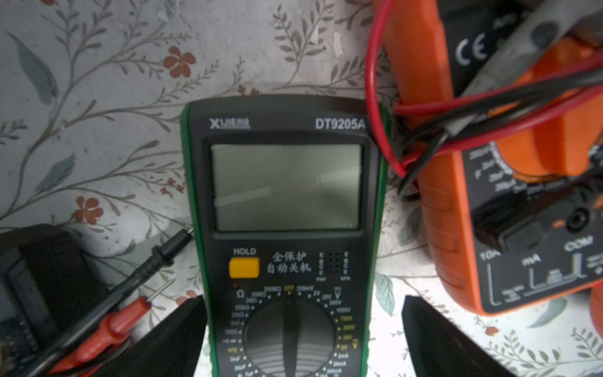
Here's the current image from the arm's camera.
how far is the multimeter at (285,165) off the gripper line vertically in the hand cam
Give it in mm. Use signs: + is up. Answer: +58
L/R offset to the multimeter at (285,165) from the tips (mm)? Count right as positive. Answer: -6
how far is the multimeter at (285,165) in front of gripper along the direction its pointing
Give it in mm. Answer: 15
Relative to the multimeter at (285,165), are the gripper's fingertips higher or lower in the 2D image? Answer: lower
